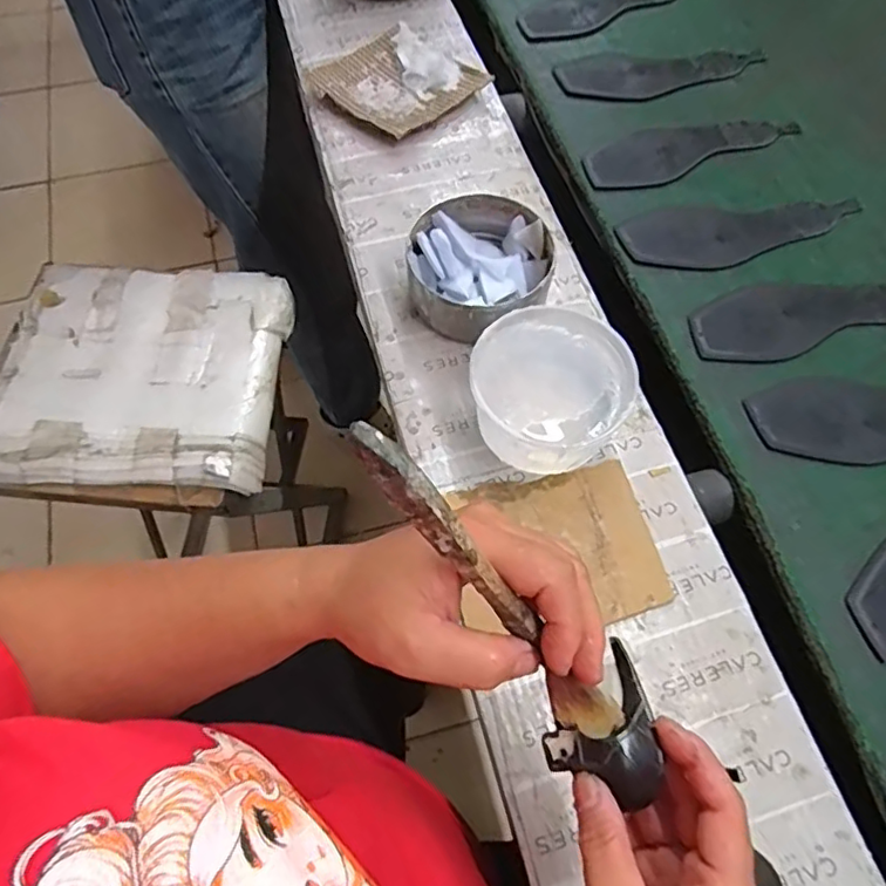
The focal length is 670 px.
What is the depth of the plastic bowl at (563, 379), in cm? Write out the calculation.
Edge pixels: (470, 389), (639, 389)
Real size across the view ≈ 12.6 cm
Size in the image = 639 − 470 = 169 px
Depth = focal length × real size ÷ size in the image = 670 × 12.6 ÷ 169 = 50.0 cm
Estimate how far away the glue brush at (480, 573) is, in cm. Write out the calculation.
Edge pixels: (349, 427), (606, 736)
Real size across the view ≈ 15.7 cm
Size in the image = √((606 − 349)² + (736 − 427)²) = 402 px
Depth = focal length × real size ÷ size in the image = 670 × 15.7 ÷ 402 = 26.2 cm
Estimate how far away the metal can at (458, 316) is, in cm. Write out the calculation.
Edge pixels: (475, 194), (474, 343)
Real size across the view ≈ 12.4 cm
Size in the image = √((475 − 474)² + (343 − 194)²) = 149 px
Depth = focal length × real size ÷ size in the image = 670 × 12.4 ÷ 149 = 55.8 cm
